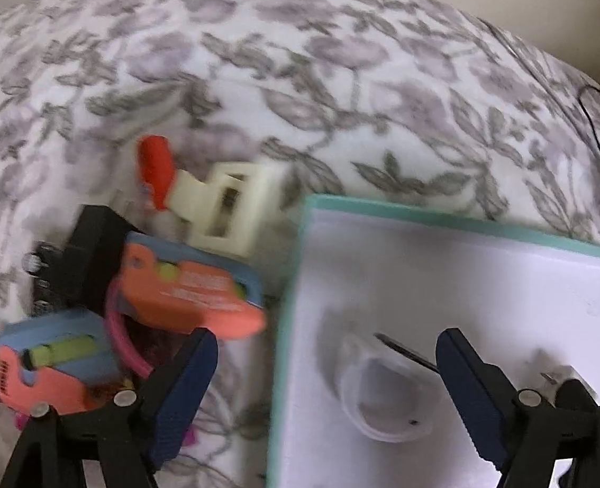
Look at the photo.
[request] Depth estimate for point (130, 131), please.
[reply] ~8.7 in
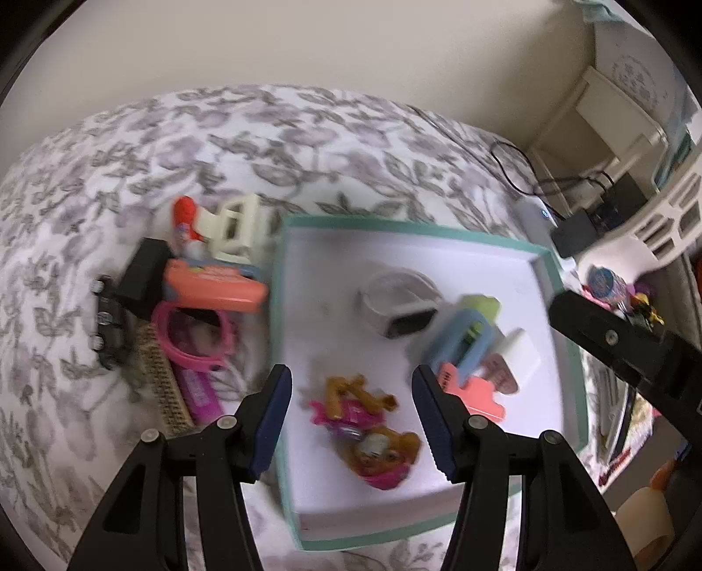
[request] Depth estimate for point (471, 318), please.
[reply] ~7.9 in
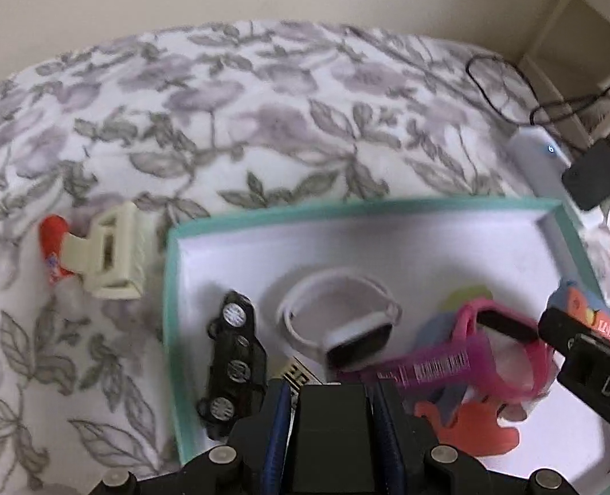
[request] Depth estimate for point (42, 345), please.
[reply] ~6.7 in
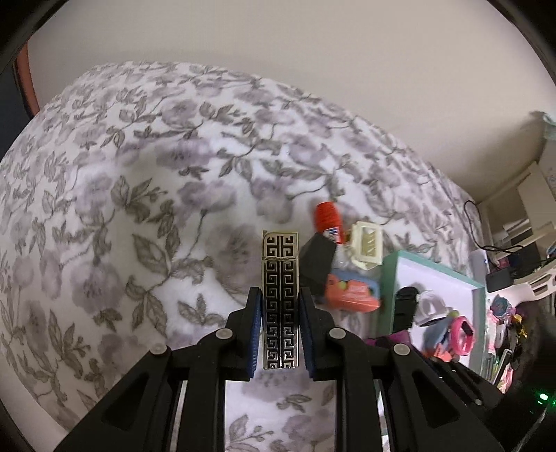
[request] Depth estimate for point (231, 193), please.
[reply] ~9.4 in
